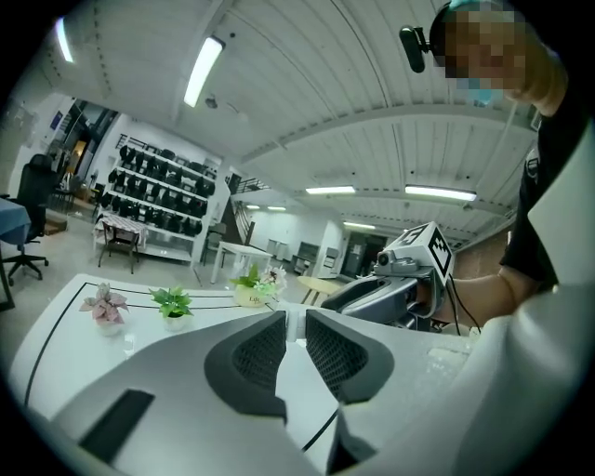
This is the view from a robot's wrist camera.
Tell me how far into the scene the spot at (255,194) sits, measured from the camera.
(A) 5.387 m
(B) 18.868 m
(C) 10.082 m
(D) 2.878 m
A
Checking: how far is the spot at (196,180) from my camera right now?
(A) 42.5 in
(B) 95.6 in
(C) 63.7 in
B
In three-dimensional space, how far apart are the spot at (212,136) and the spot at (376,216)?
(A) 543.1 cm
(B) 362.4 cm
A
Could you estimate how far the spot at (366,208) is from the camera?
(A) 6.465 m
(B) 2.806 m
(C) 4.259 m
C
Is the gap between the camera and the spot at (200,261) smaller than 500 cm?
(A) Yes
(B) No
A
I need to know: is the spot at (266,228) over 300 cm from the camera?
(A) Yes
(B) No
A
